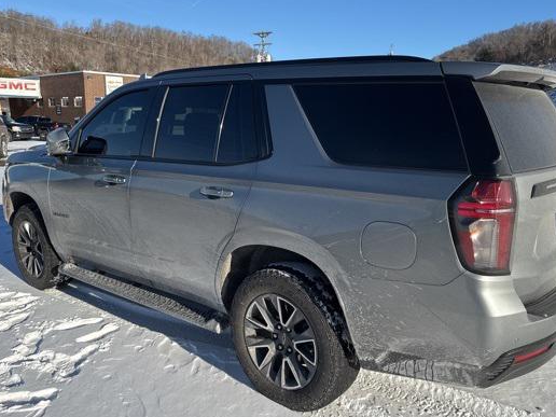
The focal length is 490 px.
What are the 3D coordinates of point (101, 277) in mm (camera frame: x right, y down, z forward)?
(-1405, 553, 3962)

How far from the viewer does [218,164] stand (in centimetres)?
305

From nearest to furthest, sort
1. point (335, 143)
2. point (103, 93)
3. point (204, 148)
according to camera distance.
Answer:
point (335, 143) → point (204, 148) → point (103, 93)

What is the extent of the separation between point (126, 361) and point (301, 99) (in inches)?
81.3

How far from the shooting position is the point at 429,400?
2827 millimetres

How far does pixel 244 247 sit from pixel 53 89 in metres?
56.2

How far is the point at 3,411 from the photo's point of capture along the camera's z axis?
110 inches

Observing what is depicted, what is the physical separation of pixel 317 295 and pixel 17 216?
3.56m

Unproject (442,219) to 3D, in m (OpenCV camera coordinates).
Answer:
(0.73, 0.05, 2.13)

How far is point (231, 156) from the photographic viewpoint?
9.87ft

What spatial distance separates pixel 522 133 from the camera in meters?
2.37

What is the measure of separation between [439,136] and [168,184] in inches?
71.5

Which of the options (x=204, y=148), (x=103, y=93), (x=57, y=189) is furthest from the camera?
(x=103, y=93)

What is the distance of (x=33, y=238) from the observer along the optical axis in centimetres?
470

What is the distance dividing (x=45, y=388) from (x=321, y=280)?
5.97 feet

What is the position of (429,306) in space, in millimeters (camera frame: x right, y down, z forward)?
(700, 453, 2209)

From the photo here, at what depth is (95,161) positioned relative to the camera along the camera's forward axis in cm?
391

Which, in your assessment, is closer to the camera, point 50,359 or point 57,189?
point 50,359

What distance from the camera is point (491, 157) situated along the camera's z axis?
82.9 inches

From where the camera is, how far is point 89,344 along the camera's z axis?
11.6ft

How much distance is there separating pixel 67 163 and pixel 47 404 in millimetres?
2057

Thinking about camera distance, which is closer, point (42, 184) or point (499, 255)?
point (499, 255)

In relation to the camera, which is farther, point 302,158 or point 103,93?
point 103,93
